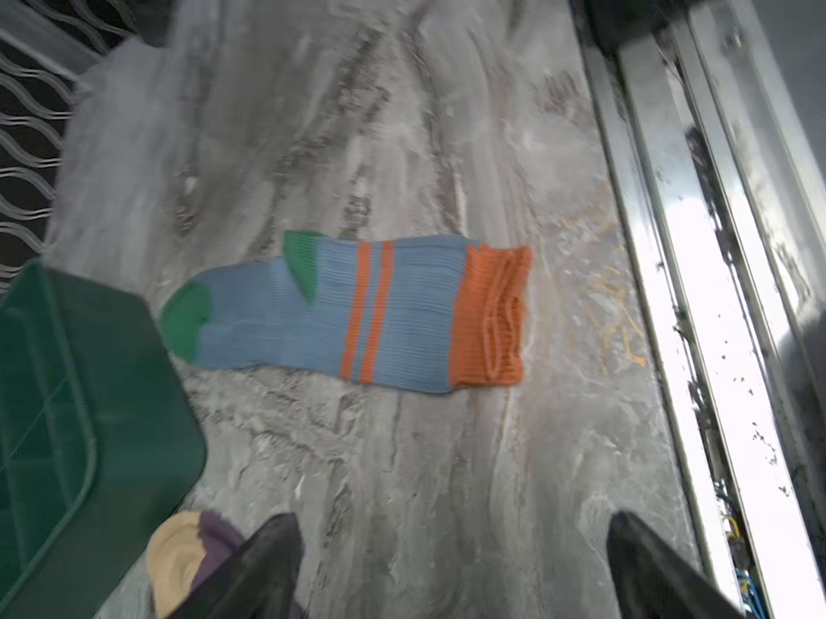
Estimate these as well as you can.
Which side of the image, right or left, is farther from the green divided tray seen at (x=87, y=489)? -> Right
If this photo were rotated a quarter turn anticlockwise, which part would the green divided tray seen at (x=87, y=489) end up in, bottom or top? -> Bottom
